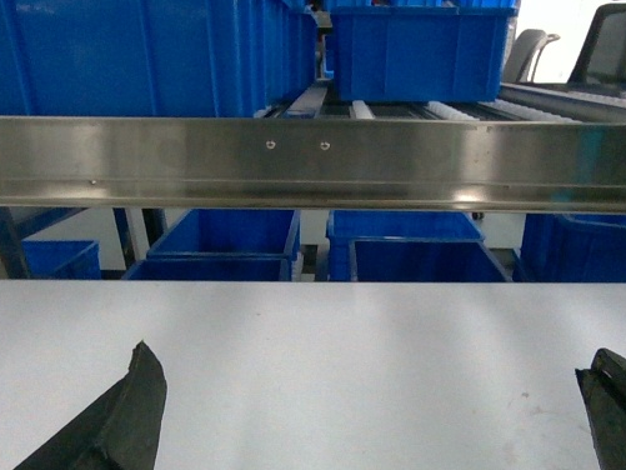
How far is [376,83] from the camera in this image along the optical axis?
0.986 m

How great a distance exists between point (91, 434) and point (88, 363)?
44.2 cm

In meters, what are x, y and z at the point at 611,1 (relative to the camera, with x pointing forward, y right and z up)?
(1.857, 1.104, 0.863)

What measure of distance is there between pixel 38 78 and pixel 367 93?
24.02 inches

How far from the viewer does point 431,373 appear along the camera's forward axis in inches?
17.82

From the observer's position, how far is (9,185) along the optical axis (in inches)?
22.69

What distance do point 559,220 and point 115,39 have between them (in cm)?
75.1

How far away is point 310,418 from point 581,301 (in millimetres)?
345

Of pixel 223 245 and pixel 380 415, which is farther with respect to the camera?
pixel 223 245

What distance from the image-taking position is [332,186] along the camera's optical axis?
1.824 feet

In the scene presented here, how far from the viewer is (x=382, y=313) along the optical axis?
1.751ft

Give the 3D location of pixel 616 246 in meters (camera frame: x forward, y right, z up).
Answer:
(0.833, 0.515, -0.020)

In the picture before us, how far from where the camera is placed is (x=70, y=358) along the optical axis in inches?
18.92

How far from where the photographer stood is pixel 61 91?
54.3 cm

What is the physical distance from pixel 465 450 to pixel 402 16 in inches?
31.56

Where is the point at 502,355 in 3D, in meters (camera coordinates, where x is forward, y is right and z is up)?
(0.473, 0.183, -0.116)

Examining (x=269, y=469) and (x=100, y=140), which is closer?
(x=269, y=469)

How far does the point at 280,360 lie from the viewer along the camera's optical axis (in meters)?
0.470

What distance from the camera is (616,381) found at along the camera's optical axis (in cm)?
8.5

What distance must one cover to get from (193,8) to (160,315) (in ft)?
1.013

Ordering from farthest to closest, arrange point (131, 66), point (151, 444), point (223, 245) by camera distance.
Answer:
1. point (223, 245)
2. point (131, 66)
3. point (151, 444)

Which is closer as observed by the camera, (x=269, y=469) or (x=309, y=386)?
(x=269, y=469)

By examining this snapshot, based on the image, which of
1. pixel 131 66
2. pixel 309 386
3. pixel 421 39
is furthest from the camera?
pixel 421 39
